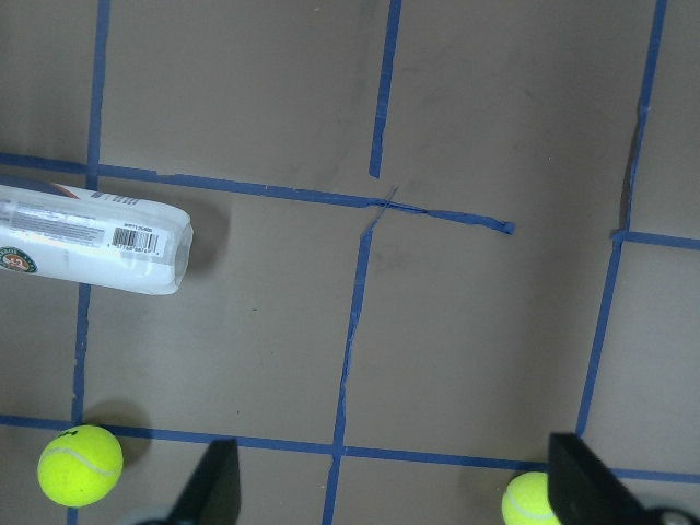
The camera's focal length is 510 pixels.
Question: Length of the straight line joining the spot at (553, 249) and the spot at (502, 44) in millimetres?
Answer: 191

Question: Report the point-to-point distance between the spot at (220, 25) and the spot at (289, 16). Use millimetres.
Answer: 58

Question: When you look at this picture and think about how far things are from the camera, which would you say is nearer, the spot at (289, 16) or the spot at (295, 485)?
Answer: spot at (289, 16)

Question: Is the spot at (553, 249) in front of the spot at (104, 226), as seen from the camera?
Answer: No

